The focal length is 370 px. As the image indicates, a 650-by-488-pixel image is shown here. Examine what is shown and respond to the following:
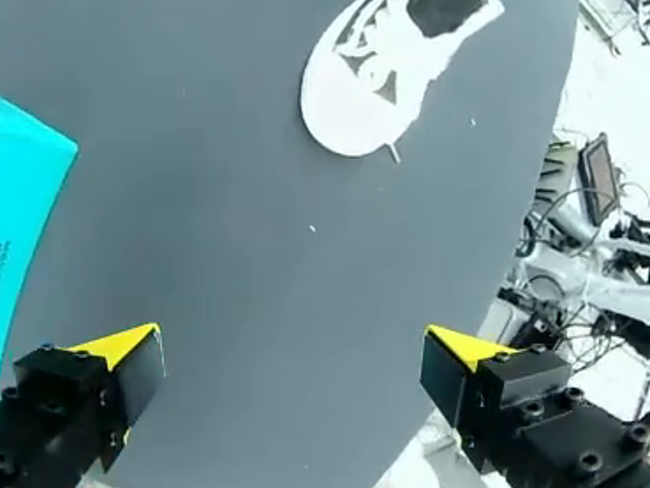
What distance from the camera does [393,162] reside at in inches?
13.25

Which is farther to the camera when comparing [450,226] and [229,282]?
[450,226]

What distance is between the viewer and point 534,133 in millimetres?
378

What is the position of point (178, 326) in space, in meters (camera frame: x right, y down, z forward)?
(-0.130, 0.077, 0.312)

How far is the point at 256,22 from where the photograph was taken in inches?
11.16

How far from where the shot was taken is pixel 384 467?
40.3 cm

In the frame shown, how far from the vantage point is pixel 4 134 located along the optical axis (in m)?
0.146

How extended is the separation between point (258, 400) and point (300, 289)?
0.123 metres

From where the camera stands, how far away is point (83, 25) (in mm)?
243

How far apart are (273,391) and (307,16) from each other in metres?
0.358

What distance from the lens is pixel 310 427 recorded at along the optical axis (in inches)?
14.34

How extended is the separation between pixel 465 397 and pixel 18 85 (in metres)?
0.397

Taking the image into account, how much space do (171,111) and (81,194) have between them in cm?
10.9

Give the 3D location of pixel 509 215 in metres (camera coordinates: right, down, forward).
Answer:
(0.209, -0.027, 0.384)

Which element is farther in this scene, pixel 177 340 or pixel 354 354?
pixel 354 354

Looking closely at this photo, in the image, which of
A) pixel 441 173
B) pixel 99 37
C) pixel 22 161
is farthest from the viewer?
pixel 441 173

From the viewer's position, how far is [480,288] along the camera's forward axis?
38.8 centimetres

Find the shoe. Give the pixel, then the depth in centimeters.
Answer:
[407,43], 23.7 centimeters
